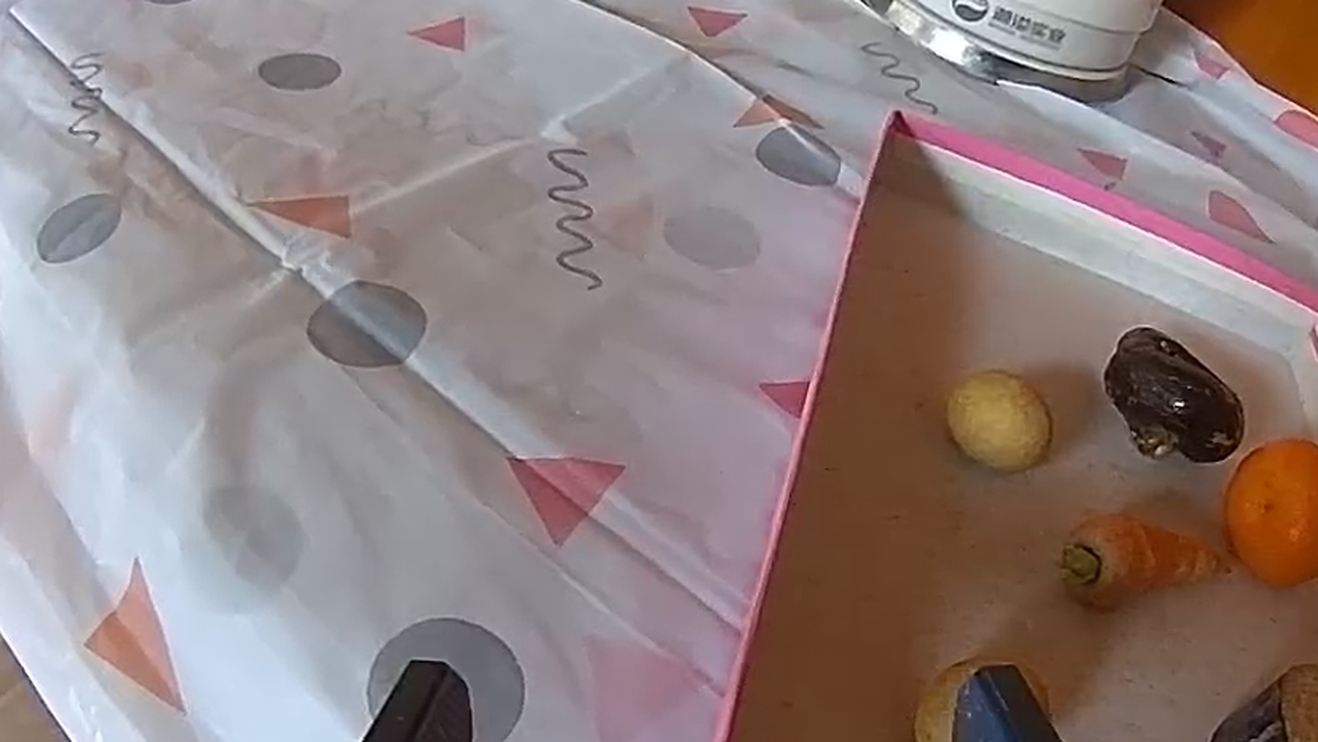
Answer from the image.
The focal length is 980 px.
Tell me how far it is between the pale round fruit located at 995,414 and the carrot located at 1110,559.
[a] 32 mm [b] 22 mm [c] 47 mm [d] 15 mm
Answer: c
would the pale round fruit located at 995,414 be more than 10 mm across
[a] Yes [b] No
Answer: a
